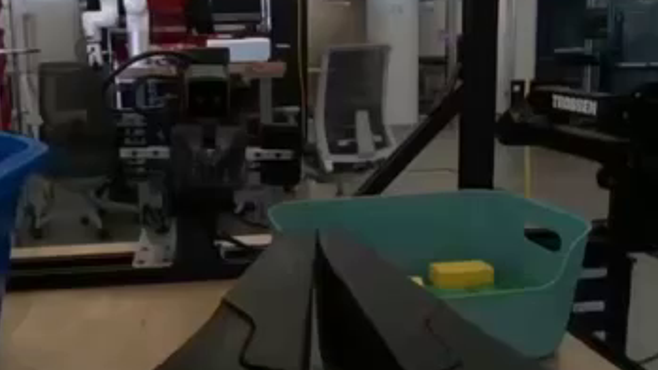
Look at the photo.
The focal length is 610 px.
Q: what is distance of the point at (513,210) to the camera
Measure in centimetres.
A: 72.6 centimetres
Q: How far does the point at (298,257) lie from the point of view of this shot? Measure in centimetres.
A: 9.5 centimetres
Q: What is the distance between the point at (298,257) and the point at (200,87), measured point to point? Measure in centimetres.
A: 56.0 centimetres
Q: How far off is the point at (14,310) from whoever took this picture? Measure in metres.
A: 0.635 metres
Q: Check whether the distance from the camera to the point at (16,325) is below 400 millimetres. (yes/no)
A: no
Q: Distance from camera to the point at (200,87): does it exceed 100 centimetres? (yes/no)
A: no
